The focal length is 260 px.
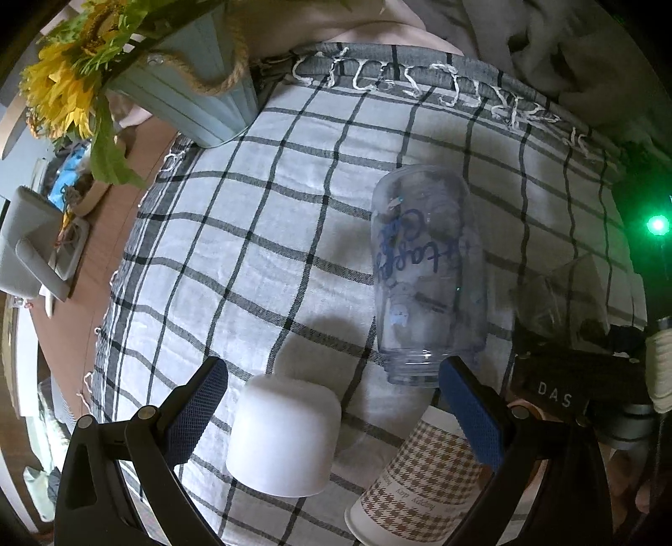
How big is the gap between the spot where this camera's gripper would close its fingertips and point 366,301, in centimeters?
6.5

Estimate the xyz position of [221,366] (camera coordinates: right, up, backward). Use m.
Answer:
(-0.047, -0.035, -0.099)

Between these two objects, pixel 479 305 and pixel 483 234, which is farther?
pixel 483 234

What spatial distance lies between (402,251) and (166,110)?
259 mm

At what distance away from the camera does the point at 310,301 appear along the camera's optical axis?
0.633ft

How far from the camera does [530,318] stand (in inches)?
6.25

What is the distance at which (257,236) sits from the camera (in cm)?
21.3

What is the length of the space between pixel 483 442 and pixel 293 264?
175 mm

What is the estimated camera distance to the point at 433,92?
21.4 cm

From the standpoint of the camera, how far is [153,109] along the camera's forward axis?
16.7 centimetres

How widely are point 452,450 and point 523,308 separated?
124 mm

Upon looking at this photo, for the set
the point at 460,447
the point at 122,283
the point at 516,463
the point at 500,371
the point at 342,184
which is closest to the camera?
the point at 516,463

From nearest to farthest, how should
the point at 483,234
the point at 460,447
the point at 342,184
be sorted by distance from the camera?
the point at 460,447 < the point at 483,234 < the point at 342,184

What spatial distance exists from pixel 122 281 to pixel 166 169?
0.16 metres

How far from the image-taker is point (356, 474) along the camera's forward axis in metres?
0.16

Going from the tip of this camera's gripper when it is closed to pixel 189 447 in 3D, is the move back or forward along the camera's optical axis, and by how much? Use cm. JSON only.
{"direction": "back", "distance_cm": 6.5}

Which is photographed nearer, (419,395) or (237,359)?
(419,395)

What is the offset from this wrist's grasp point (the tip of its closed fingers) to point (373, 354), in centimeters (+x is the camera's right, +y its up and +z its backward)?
(2.9, -1.4, -4.5)

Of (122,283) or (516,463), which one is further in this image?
(122,283)

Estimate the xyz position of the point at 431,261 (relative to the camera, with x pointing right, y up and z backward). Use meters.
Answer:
(0.048, 0.011, -0.118)

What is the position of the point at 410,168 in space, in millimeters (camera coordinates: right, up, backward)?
(46, 69, -136)

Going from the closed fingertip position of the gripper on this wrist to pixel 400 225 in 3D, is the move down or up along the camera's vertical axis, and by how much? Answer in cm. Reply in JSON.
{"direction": "up", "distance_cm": 6.6}

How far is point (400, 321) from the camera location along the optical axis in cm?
12.3

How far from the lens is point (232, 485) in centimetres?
16.6

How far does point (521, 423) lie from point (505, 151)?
0.831ft

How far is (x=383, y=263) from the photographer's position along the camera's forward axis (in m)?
0.14

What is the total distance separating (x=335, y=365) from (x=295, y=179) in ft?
0.54
